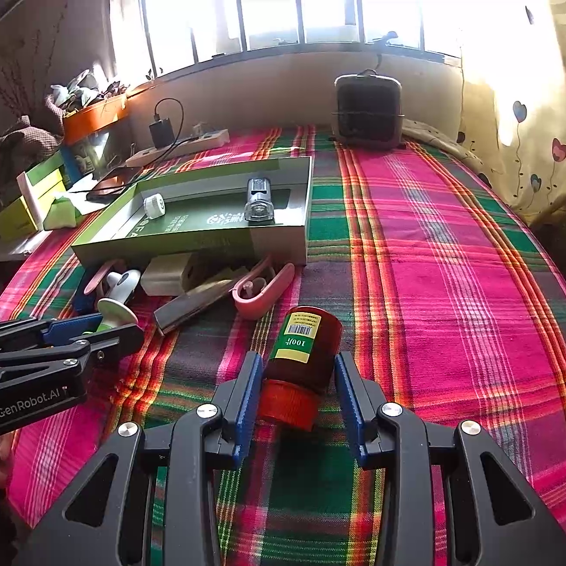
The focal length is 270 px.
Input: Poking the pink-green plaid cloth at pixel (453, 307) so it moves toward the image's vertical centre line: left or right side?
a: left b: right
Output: b
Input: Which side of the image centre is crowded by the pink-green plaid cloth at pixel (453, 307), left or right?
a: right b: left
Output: a
